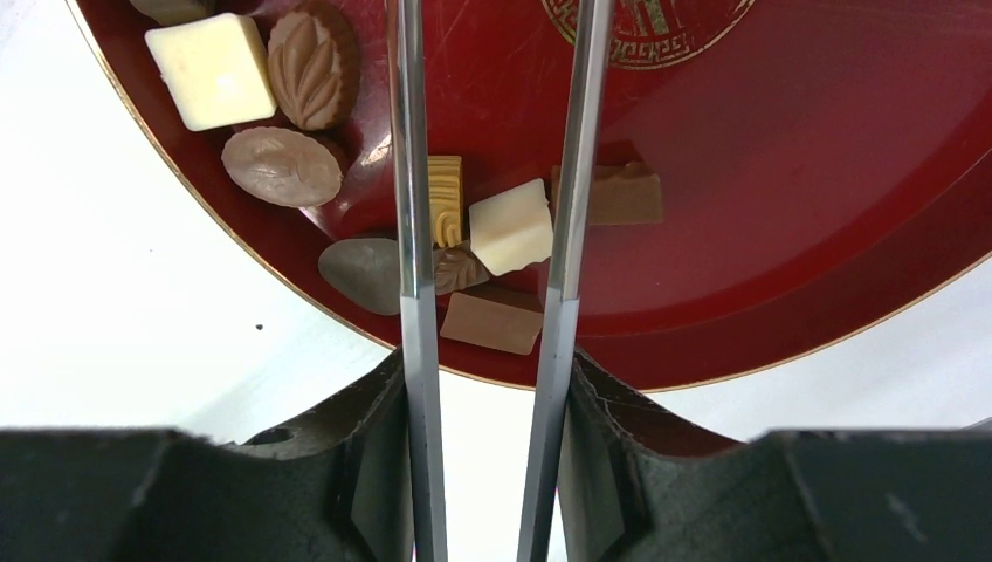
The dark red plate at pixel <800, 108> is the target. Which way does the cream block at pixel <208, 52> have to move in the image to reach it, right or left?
right

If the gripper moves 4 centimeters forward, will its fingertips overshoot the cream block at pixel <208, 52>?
no

